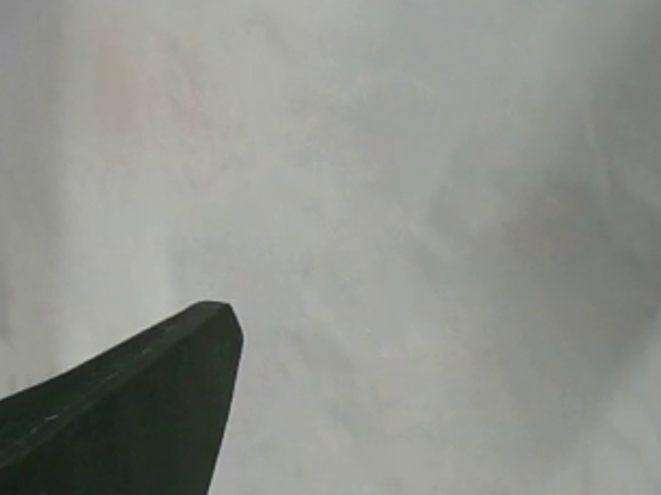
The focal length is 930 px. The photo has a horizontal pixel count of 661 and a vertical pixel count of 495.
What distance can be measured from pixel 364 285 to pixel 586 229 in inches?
2.54

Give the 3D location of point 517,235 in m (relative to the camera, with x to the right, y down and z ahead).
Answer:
(0.038, -0.002, 0.184)

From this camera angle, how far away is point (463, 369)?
0.652ft

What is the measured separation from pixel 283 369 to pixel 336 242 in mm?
41

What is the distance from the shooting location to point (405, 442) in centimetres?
21.5

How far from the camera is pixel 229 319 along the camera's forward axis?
155 mm

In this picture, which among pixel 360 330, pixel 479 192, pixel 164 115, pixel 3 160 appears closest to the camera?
pixel 479 192

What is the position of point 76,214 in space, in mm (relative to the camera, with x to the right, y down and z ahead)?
(-81, -11, 324)

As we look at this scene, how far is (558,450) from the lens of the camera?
0.181 m

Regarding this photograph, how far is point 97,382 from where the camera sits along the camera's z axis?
11.3 cm

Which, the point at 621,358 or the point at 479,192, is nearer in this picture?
the point at 621,358

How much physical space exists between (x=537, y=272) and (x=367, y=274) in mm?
50

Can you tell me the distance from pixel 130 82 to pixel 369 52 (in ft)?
0.344

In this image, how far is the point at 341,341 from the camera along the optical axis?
0.229 m

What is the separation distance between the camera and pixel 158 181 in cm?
28.4

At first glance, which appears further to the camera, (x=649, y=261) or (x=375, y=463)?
(x=375, y=463)

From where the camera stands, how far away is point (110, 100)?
0.987 feet

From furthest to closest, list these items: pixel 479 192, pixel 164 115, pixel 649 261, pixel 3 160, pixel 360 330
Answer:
pixel 3 160
pixel 164 115
pixel 360 330
pixel 479 192
pixel 649 261

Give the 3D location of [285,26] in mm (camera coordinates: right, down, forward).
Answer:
(-10, -54, 233)

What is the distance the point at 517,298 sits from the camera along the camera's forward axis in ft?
0.609

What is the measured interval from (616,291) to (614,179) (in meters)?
0.021

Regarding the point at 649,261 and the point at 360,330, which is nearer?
the point at 649,261

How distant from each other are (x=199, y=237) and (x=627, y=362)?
0.459 ft
